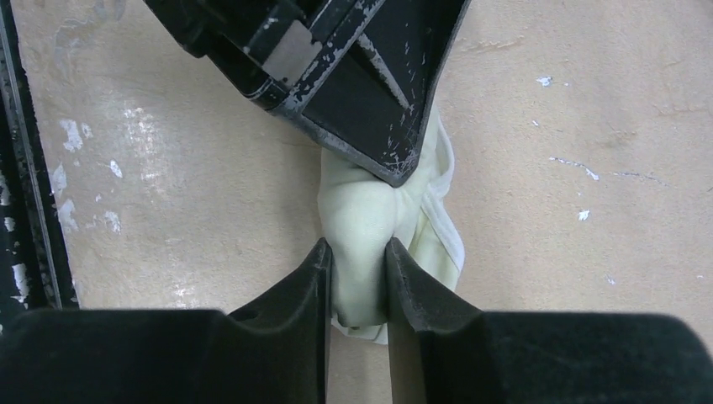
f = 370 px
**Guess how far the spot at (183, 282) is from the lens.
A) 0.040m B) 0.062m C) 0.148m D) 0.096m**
C

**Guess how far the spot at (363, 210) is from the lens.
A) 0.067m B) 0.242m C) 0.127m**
C

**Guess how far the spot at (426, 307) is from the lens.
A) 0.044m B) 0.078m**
B

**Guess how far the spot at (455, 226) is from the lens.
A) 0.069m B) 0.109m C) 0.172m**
C

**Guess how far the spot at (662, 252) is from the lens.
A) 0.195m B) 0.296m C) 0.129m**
A

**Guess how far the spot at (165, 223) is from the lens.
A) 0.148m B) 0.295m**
A

